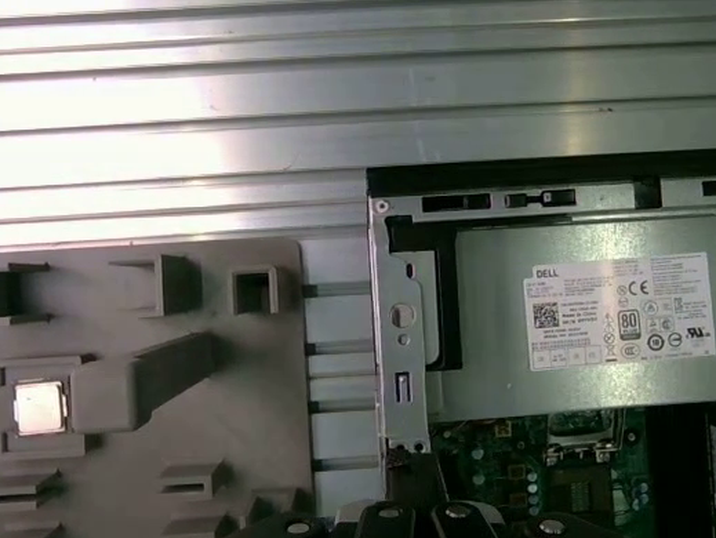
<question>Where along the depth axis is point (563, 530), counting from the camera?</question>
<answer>10 centimetres</answer>
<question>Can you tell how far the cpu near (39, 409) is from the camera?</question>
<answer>36 centimetres</answer>
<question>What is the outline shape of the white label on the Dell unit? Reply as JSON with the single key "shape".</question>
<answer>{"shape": "rectangle"}</answer>
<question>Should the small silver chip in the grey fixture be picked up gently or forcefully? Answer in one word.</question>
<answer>Gently</answer>
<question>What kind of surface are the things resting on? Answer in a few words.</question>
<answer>A grooved, silvery metal surface</answer>
